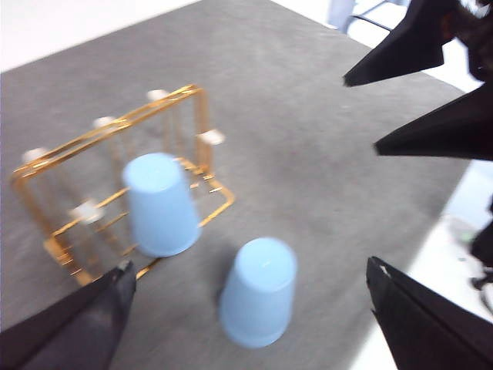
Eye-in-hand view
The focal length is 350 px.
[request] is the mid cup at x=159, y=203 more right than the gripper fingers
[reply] No.
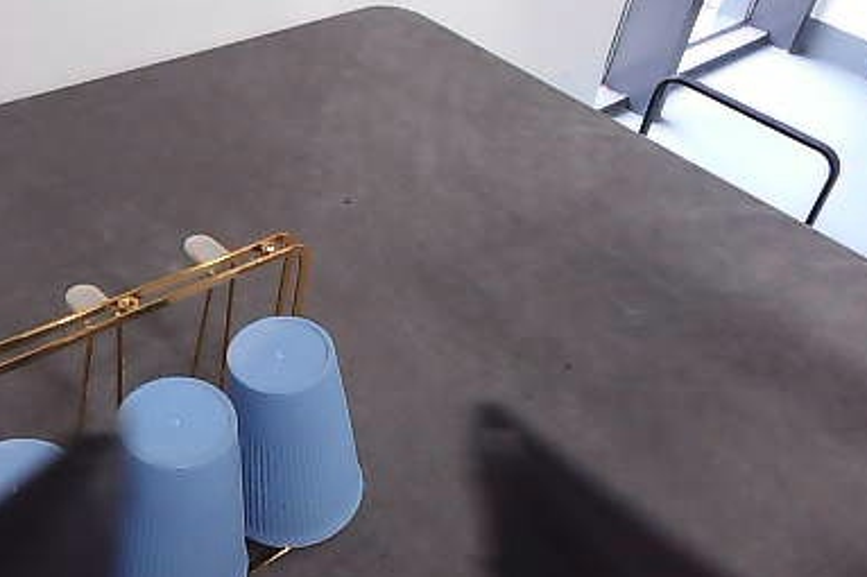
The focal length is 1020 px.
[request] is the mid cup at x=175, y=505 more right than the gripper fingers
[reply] No.
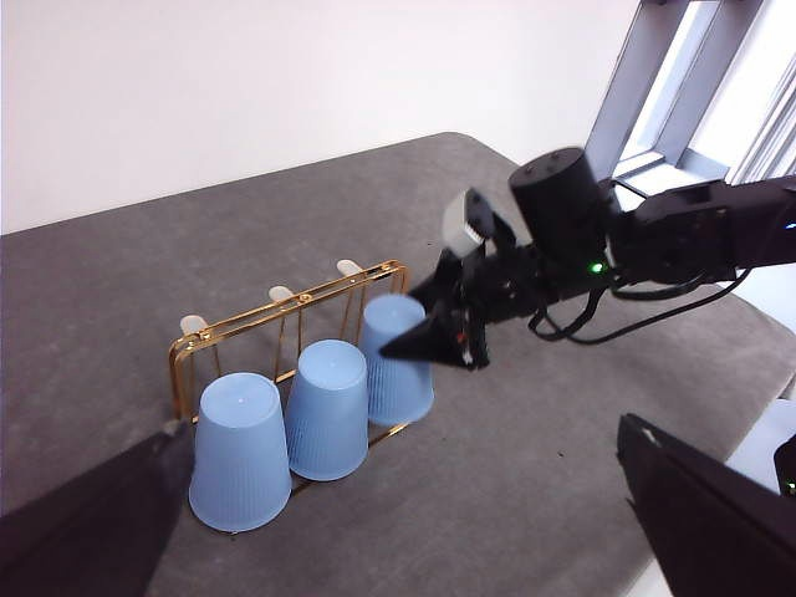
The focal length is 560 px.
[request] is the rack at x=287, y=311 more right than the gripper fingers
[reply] No.
